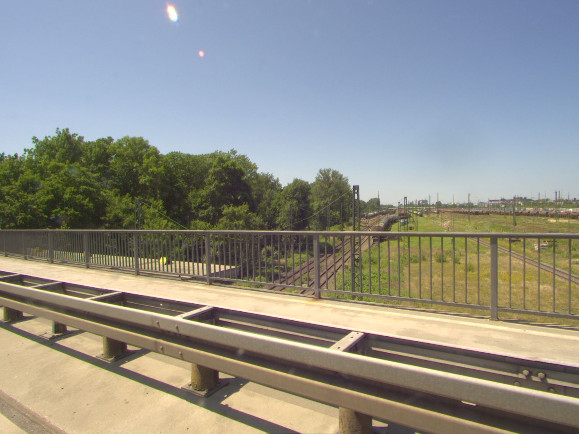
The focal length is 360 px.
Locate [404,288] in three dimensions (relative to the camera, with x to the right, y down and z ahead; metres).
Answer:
(12.38, 7.44, 37.92)

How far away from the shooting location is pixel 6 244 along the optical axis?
13936 millimetres

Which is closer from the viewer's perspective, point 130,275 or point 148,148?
point 130,275

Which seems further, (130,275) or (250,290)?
(250,290)

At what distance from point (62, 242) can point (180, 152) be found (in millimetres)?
68662

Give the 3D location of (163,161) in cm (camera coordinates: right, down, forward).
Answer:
(-2455, -1041, 6992)

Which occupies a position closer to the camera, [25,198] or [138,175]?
[25,198]

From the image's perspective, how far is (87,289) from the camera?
6843mm

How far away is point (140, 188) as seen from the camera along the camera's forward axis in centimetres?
7001

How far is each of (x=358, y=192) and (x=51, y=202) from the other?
36.7m

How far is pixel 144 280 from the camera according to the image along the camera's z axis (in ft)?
24.3

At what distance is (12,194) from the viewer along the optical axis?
4185cm

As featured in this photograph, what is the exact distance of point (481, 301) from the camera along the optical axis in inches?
1394

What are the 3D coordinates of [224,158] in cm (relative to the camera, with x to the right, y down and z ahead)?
(-1308, -1141, 7232)

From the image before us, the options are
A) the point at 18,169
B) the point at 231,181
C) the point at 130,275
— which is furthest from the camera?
the point at 231,181

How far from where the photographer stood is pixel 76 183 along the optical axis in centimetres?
5063

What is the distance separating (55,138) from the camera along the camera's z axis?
6069 cm

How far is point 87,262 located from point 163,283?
3751 mm

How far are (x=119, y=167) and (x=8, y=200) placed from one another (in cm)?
2136

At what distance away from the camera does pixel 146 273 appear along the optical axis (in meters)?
8.17

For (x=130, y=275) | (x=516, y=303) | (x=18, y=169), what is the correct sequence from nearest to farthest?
(x=130, y=275)
(x=516, y=303)
(x=18, y=169)

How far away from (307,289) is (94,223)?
31235mm

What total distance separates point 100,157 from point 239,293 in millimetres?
39843
